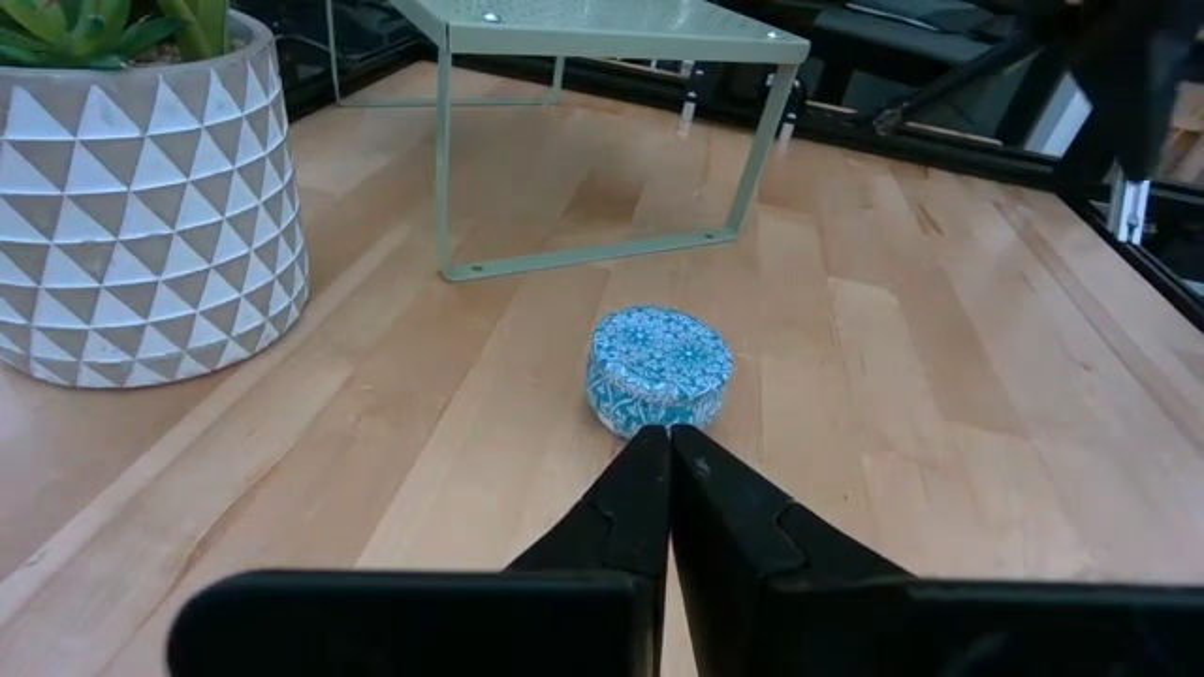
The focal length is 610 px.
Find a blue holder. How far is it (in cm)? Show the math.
Position in the image: (659, 369)
Endpoints: (587, 372), (730, 372)
Size in pixels = 730 - 587 = 143 px
Physical size ≈ 6.0 cm
Distance = focal length · physical size / size in pixels = 610 · 6.0 / 143 = 25.6 cm
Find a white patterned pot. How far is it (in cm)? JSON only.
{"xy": [157, 264], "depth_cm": 22.2}
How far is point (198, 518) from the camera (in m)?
0.21
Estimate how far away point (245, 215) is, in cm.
23.9
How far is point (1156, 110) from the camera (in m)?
0.27
